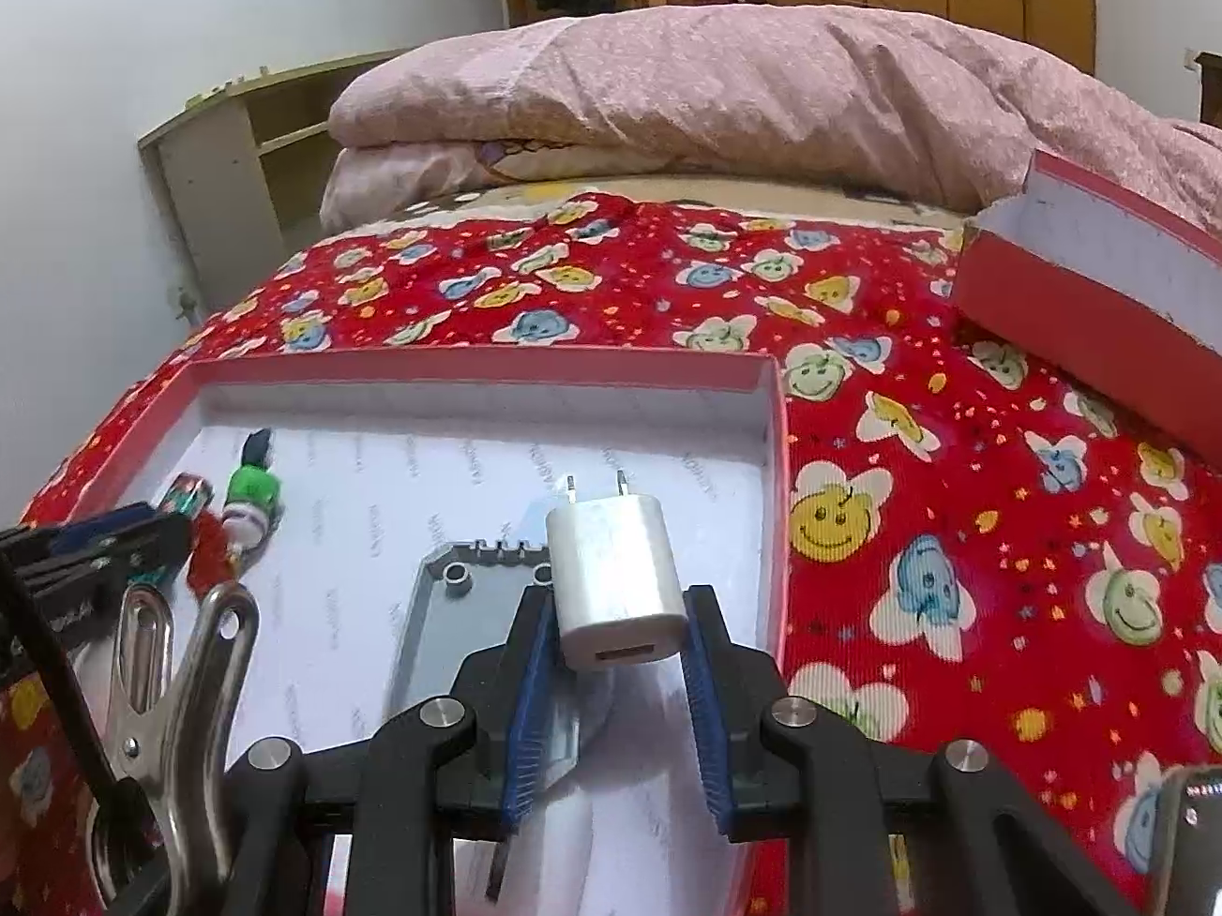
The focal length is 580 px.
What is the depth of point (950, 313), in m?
0.279
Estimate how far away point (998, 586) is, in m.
0.149
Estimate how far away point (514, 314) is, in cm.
28.8
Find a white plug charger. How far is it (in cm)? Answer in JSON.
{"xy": [619, 602], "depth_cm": 10.4}
